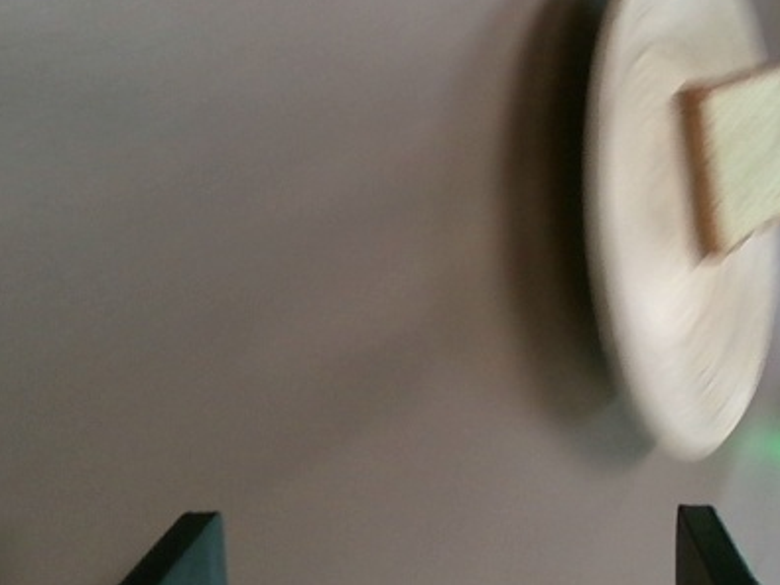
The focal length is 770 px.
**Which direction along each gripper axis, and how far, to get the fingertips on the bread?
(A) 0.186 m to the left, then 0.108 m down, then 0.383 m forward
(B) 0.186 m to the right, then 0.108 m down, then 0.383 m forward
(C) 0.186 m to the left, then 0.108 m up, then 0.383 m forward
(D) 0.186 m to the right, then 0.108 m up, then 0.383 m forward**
(D) 0.186 m to the right, then 0.108 m up, then 0.383 m forward

